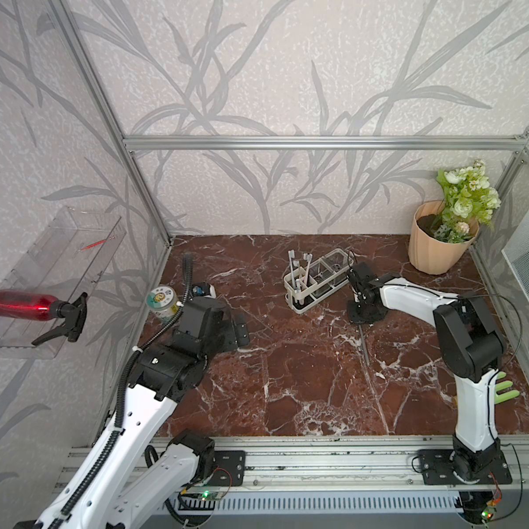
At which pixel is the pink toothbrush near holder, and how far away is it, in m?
(307, 256), 0.924 m
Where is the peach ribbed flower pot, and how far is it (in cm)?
(430, 254), 102.9 cm
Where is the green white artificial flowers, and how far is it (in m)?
(470, 199), 0.933 m
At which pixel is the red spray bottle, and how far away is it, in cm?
(32, 306), 55.7 cm
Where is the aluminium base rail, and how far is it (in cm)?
(273, 464), 76.3 cm
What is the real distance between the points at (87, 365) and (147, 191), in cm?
56.0
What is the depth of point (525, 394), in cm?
86.4
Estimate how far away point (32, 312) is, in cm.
56.2
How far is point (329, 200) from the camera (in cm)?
115.5
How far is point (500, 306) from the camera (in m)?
1.080
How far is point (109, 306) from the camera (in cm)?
93.7
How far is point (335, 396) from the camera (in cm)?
85.8
